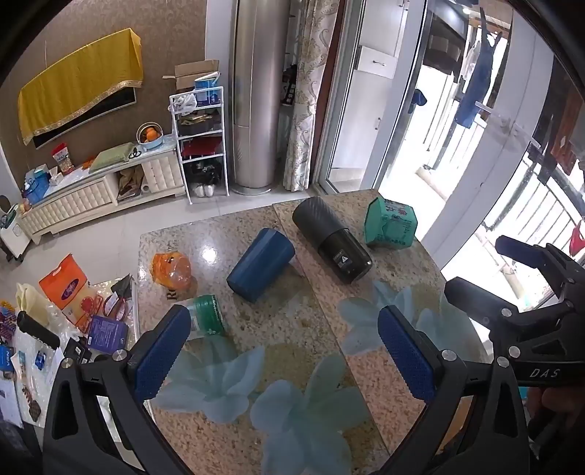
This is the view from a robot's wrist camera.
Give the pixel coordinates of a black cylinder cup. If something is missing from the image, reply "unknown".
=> <331, 239>
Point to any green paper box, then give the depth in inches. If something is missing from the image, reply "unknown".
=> <390, 223>, 16.7 inches
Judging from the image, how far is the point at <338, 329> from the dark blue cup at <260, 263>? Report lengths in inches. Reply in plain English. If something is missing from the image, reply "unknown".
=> The Euclidean distance from the point at <338, 329> to the dark blue cup at <260, 263> measures 7.0 inches.
